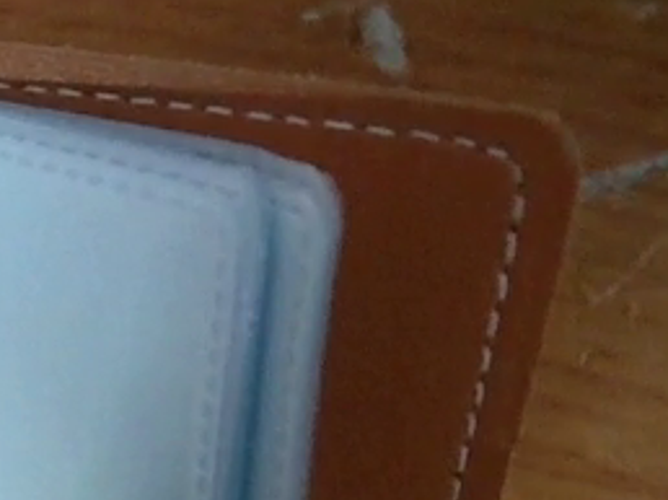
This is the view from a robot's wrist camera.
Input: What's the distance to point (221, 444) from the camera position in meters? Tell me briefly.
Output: Point (221, 444) sits about 0.079 meters away.
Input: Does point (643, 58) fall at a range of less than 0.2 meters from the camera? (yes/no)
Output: Yes.
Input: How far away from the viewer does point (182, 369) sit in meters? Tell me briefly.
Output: About 0.079 meters.
